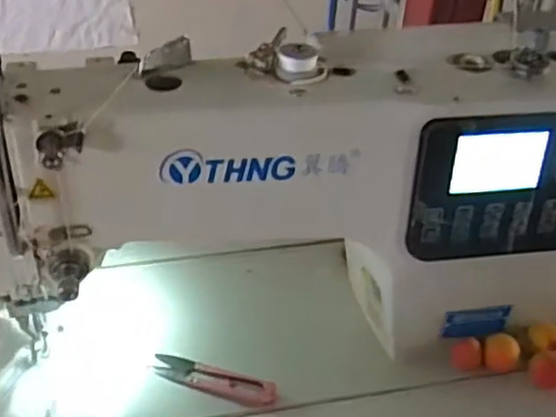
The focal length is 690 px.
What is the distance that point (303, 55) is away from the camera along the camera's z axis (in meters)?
0.435

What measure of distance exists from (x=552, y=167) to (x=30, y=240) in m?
0.335

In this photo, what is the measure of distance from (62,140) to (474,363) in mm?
348

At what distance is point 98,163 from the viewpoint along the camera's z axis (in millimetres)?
406

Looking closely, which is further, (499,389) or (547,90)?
(499,389)

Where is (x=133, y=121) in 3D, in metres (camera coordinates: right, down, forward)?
(-0.084, -0.050, 0.398)

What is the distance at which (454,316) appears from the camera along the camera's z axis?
21.06 inches

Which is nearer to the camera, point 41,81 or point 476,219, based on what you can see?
point 41,81

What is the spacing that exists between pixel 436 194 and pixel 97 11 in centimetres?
246.6

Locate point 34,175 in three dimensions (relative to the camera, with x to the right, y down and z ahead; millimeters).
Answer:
(-142, -19, 400)

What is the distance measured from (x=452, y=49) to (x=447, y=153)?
9.6 cm

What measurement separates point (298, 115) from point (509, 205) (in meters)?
0.157

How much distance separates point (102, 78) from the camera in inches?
17.24

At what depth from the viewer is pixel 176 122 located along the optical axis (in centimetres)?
40.4

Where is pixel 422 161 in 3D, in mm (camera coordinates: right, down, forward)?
(90, -29, 436)

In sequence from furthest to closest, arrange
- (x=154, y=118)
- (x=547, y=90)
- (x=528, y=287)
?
(x=528, y=287) > (x=547, y=90) > (x=154, y=118)

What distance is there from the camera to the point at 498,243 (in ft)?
1.579

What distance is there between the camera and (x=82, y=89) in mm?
421

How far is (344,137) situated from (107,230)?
0.526ft

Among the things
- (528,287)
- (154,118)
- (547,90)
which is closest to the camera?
(154,118)

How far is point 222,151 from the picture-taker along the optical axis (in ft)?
1.367

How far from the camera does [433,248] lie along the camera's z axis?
1.534ft
